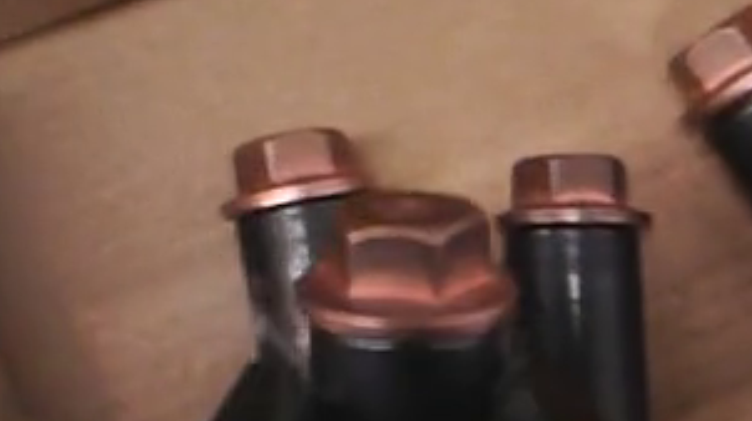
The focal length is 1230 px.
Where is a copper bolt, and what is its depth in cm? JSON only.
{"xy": [295, 165], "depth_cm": 16.0}
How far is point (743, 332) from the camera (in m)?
0.169
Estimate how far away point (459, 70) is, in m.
0.173
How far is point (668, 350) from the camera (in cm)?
16.8
